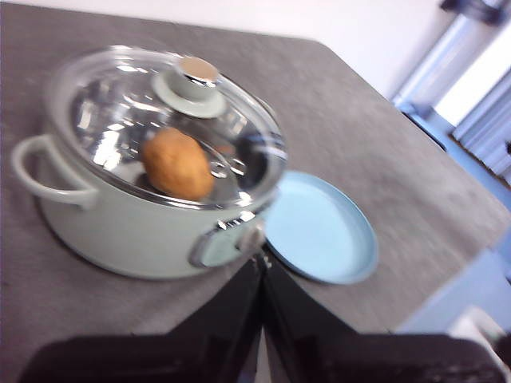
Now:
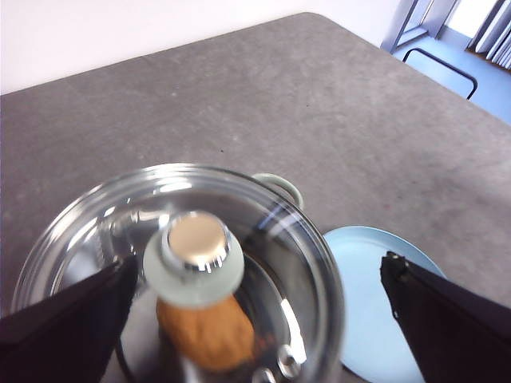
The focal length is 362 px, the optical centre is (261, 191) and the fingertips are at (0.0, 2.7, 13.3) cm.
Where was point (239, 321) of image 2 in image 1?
[205, 169]
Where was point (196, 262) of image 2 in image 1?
[193, 77]
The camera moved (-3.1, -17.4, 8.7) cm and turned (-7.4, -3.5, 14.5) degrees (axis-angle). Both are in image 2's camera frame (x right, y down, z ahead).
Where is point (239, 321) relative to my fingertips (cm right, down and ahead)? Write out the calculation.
Match in image 1: (205, 169)
Lens distortion: small
With the camera's turn undone = (205, 169) rotated by (7.4, 3.5, -14.5) degrees = (217, 134)
Shift in y = 134 - 321 = -187 px
Pixels from centre = 134 - 191 = -57 px
Depth = (focal length * move down - pixels from centre * move ahead) / shift = (362 * (-17.4) - (-57) * 8.7) / (-187) = (-6298.8 - (-495.9)) / (-187) = -5802.9 / (-187) = 31.0 cm
Right of the camera ~ -1.8 cm
Down from the camera ~ 11.0 cm
From the fingertips = (right, down, depth) - fingertips = (-1.8, 11.0, 31.0) - (0.0, 2.7, 13.3) = (-1.8, 8.3, 17.7) cm
Would the fingertips close on that exact spot? no
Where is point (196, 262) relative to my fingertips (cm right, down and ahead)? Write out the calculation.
Match in image 1: (193, 77)
Lens distortion: small
With the camera's turn undone = (193, 77) rotated by (7.4, 3.5, -14.5) degrees = (180, 44)
Shift in y = 44 - 262 = -218 px
Pixels from centre = 44 - 191 = -147 px
Depth = (focal length * move down - pixels from centre * move ahead) / shift = (362 * (-17.4) - (-147) * 8.7) / (-218) = (-6298.8 - (-1278.9)) / (-218) = -5019.9 / (-218) = 23.0 cm
Right of the camera = (x - centre x) * depth / focal length = (196 - 261) * 23.0 / 362 = -4.1 cm
Down from the camera = (y - centre y) * depth / focal length = (262 - 191) * 23.0 / 362 = 4.5 cm
From the fingertips = (right, down, depth) - fingertips = (-4.1, 4.5, 23.0) - (0.0, 2.7, 13.3) = (-4.1, 1.8, 9.7) cm
Would the fingertips close on that exact spot? no
